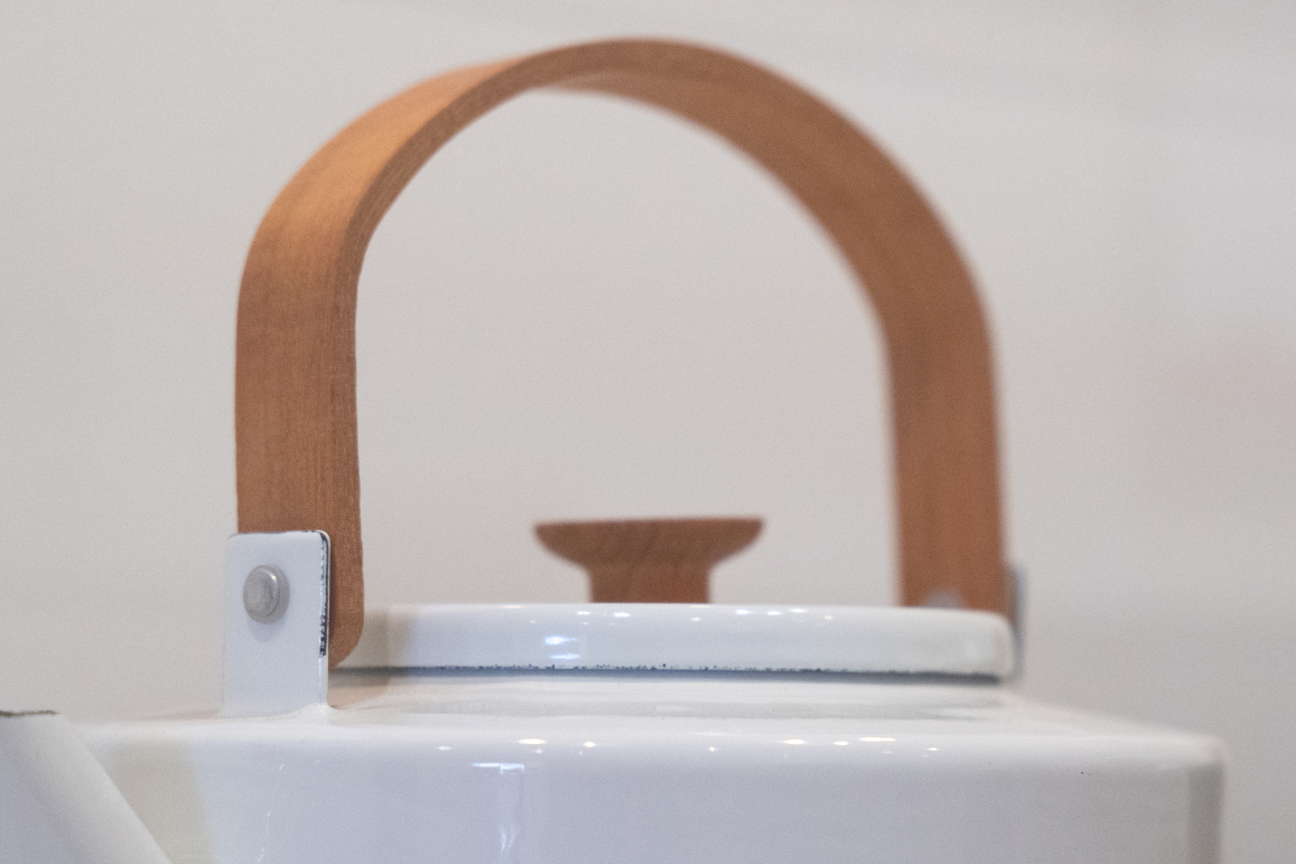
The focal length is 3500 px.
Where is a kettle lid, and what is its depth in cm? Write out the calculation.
Position in the image: (690, 637)
Opposite edges: (361, 637), (1010, 641)
Apparent span = sqrt((1010 - 361)^2 + (641 - 637)^2) = 649 px
True span ≈ 10.8 cm
Distance = focal length * true span / apparent span = 3500 * 10.8 / 649 = 58.2 cm
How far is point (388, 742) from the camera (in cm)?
55.2
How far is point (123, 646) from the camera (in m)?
0.76
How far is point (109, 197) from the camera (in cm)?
75.7
